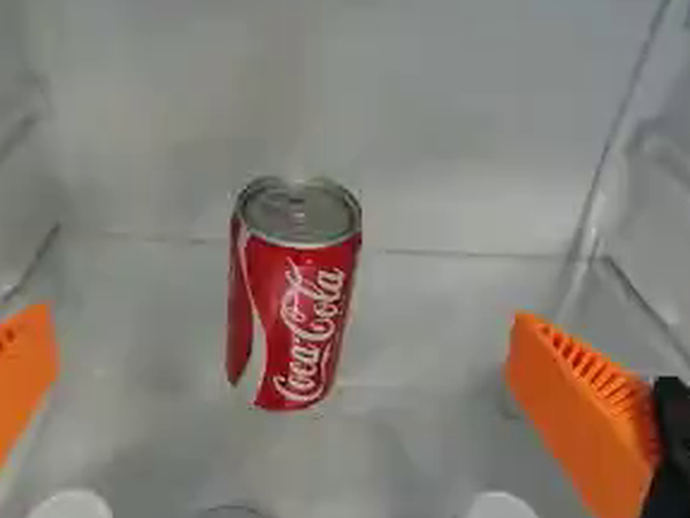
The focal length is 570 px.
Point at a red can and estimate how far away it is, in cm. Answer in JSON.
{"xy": [295, 291], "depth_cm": 25.7}
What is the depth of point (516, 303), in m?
0.434
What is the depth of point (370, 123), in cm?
36.5
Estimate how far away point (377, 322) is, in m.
0.440
